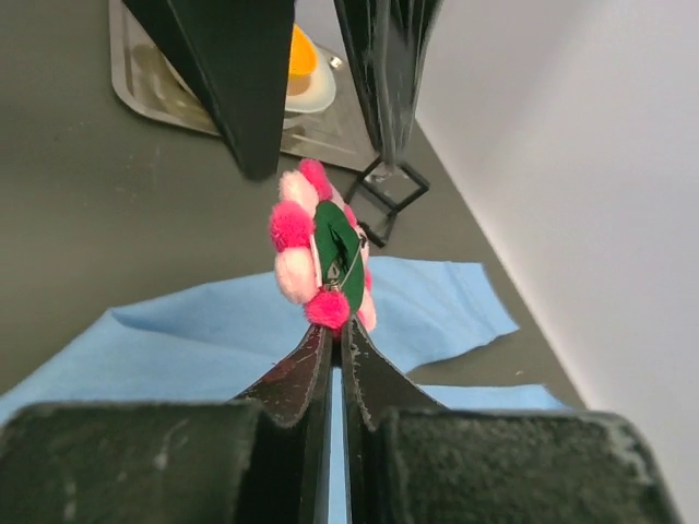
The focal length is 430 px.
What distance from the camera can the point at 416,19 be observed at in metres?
0.13

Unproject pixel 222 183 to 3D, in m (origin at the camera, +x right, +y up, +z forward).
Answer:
(-0.125, 0.080, 0.419)

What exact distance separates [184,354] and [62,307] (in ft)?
0.28

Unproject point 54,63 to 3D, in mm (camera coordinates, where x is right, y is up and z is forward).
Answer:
(-262, 179, 375)

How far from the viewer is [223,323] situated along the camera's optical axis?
1.058ft

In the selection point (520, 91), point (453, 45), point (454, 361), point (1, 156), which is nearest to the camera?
point (1, 156)

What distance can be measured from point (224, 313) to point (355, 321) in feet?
0.70

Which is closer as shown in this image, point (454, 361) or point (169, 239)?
point (169, 239)

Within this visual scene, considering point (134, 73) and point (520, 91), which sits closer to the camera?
point (134, 73)

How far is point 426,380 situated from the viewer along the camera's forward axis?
0.45 m

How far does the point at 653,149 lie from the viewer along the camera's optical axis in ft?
1.78

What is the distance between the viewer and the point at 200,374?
288mm

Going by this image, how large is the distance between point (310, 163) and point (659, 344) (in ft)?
2.01

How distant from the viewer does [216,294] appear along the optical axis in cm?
32.4

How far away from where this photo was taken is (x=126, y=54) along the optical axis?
425 mm

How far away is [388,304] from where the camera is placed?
0.44 m

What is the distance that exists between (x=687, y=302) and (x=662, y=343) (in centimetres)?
6.2

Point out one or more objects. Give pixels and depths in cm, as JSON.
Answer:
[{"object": "cloth", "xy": [165, 338], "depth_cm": 27.8}, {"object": "brooch", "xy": [316, 251], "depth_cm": 13.0}]
